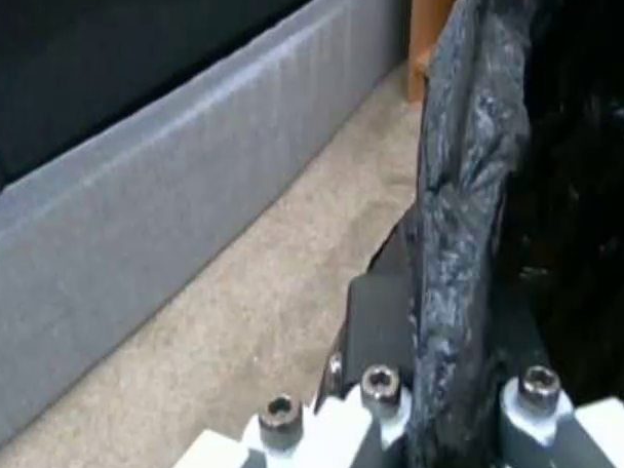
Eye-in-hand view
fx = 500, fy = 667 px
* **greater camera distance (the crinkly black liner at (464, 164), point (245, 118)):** point (245, 118)
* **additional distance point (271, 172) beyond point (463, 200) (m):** 0.689
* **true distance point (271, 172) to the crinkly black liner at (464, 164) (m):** 0.696
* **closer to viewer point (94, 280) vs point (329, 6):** point (94, 280)
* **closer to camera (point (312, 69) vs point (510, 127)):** point (510, 127)
